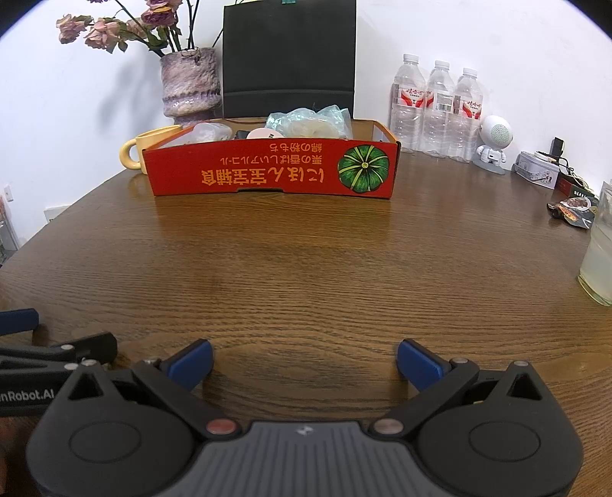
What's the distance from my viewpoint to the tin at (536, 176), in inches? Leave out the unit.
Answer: 18.8
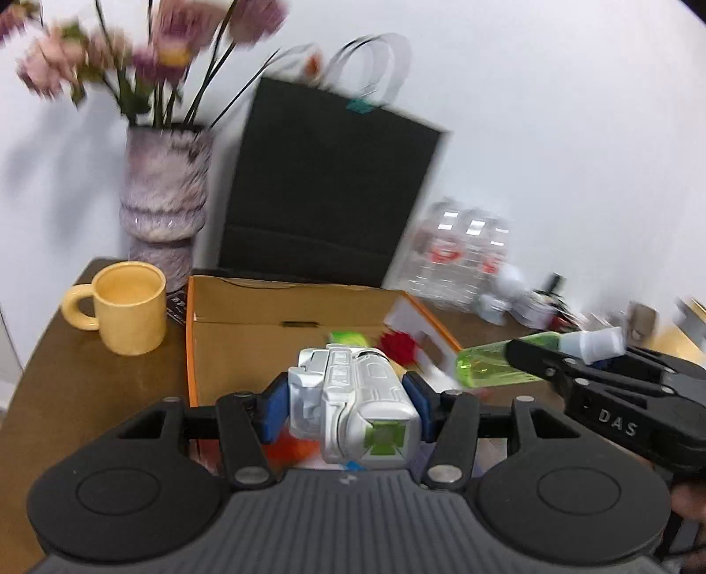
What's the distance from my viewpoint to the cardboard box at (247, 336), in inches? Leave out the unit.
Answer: 16.7
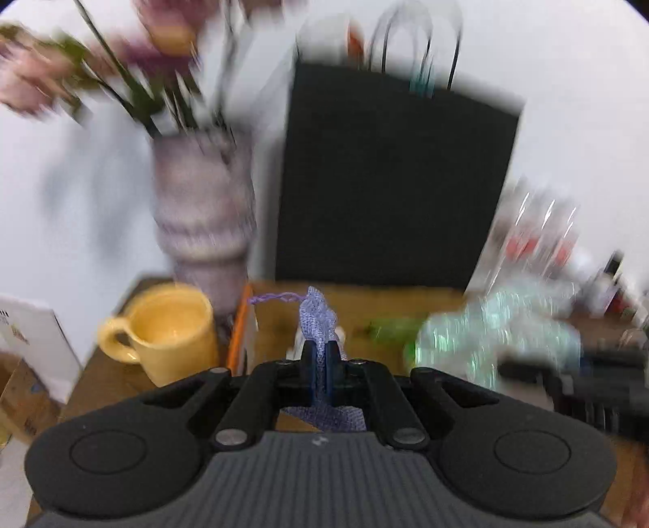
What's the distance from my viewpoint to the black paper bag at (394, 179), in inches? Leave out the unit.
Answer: 11.8
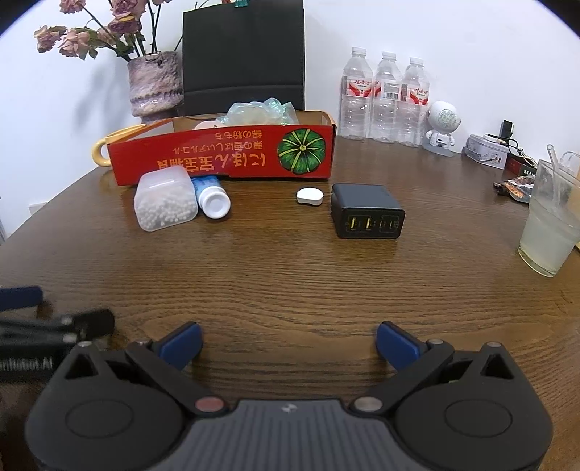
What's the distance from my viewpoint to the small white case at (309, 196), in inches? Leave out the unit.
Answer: 10.9
